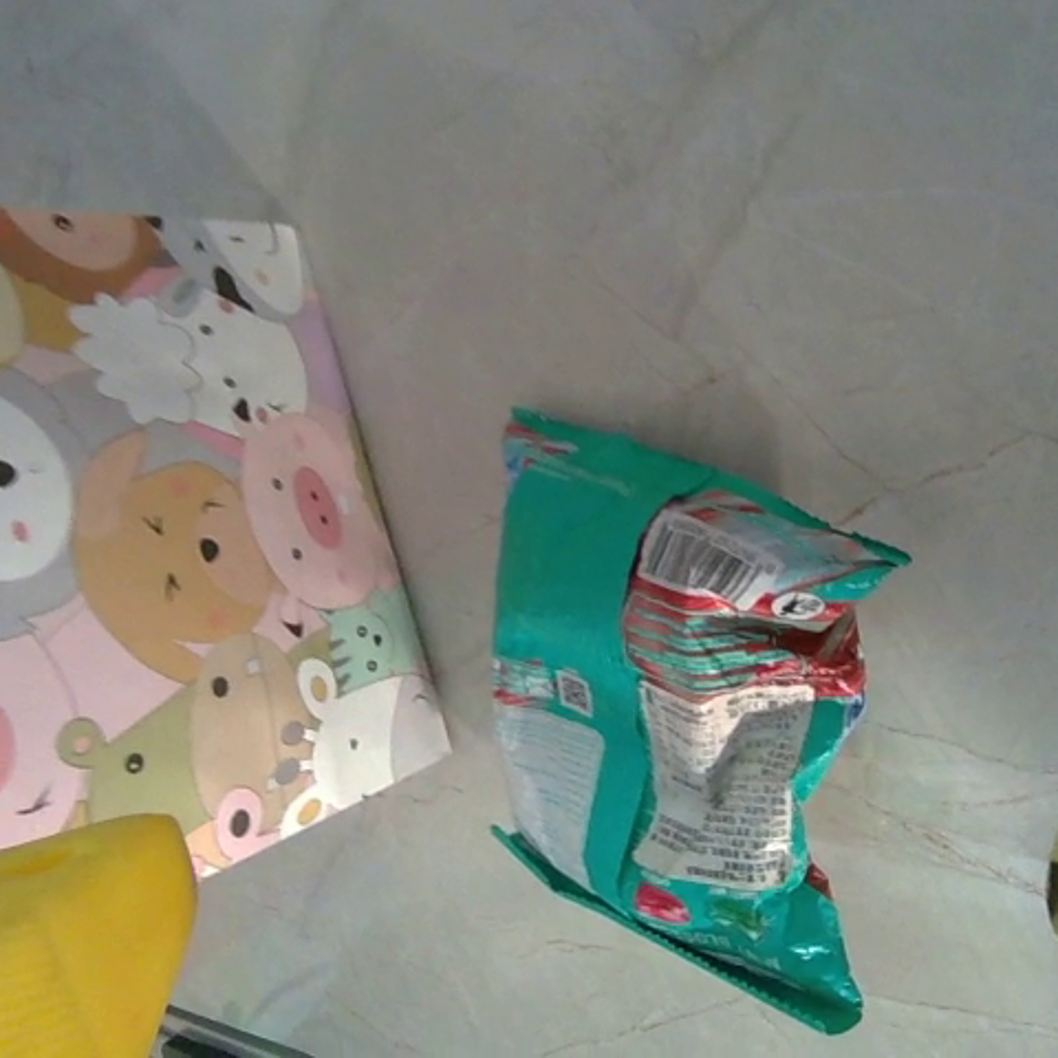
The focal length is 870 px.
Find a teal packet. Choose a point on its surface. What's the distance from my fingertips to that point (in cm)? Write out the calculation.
Where the fingertips would meet: at (618, 858), depth: about 9.3 cm
Teal packet: at (671, 772), depth: about 22.5 cm
Ahead = object depth - fingertip depth = 22.5 - 9.3 = 13.2 cm
Right of the fingertips: about 1.6 cm
Down from the fingertips: about 2.7 cm
Straight-line distance = sqrt(ahead^2 + right^2 + down^2) = sqrt(13.2^2 + 1.6^2 + 2.7^2) = 13.6 cm
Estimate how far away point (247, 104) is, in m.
0.33
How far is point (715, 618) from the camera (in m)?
0.20
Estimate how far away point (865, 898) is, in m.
0.25
